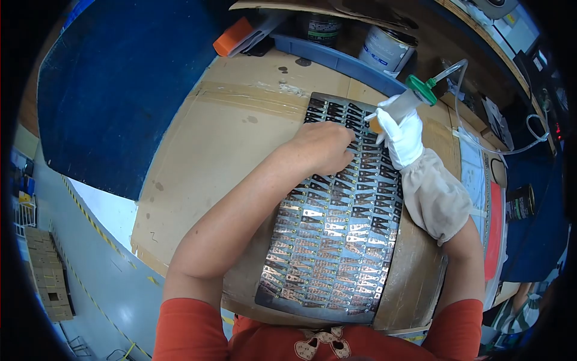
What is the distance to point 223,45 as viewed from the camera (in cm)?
37.1

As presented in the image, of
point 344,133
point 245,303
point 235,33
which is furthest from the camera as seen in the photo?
point 235,33

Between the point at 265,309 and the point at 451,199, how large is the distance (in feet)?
1.124

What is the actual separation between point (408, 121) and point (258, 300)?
0.349 meters

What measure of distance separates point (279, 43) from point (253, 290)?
54.9 centimetres

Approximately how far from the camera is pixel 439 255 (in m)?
0.237

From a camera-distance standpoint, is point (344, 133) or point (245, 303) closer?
point (344, 133)

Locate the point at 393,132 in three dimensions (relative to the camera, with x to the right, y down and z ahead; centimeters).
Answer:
(13.7, -6.1, 22.3)

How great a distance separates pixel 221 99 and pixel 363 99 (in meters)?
0.317

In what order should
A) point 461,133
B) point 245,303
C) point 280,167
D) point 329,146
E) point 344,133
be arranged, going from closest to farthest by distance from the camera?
point 280,167, point 329,146, point 344,133, point 245,303, point 461,133

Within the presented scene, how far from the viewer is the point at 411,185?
23.3 centimetres

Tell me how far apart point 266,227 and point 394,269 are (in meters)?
0.224

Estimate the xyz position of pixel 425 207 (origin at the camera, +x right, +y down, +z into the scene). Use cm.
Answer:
(20.1, 4.7, 22.8)

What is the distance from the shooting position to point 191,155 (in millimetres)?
318

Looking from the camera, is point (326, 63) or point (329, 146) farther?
point (326, 63)

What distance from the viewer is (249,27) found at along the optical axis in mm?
424

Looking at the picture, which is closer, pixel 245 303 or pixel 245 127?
pixel 245 303

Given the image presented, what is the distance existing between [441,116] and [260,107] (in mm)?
509

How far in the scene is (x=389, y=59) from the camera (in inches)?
11.24

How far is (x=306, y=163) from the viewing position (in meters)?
0.191

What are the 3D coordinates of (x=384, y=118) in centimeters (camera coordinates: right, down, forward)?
(12.4, -8.0, 22.5)

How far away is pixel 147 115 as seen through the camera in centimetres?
26.5

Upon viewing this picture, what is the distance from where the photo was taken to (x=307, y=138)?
0.692ft
